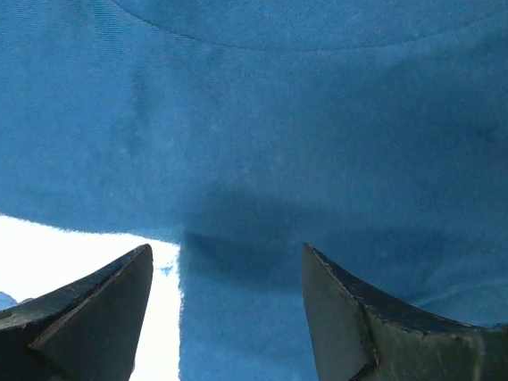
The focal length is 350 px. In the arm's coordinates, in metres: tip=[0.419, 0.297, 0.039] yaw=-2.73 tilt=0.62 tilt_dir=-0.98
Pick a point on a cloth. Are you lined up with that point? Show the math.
Cloth: at (239, 131)
Going straight down, the gripper lands at: (231, 239)
Offset right in the image ≈ 0.004 m
Offset up in the image ≈ 0.049 m
Image right, in the arm's axes = (cos(yaw), sin(yaw)) = (cos(-2.73), sin(-2.73)) = (-0.916, -0.400)
Image up, in the arm's axes = (-sin(yaw), cos(yaw)) = (0.400, -0.916)
Move = offset right × image right + offset up × image up = 0.004 × (-0.916, -0.400) + 0.049 × (0.400, -0.916) = (0.016, -0.046) m
Goal = tip + move = (0.419, 0.297) + (0.016, -0.046) = (0.435, 0.251) m
Distance to move = √(0.016² + (-0.046)²) = 0.049 m
Lined up (within 0.02 m)? 0.049 ≥ 0.02, so no
